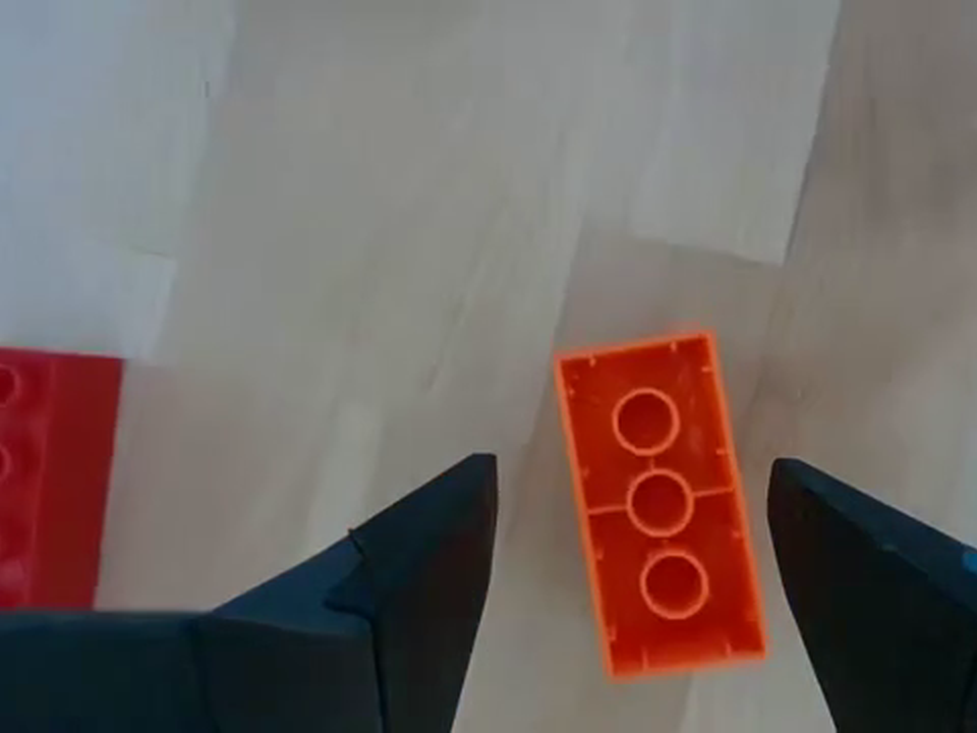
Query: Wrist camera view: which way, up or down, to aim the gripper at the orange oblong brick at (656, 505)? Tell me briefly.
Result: Camera frame says down.
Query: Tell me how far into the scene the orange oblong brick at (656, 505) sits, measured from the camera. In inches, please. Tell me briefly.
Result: About 5.0 inches from the camera.
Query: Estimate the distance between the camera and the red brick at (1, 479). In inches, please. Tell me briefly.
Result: I'd say 5.4 inches.
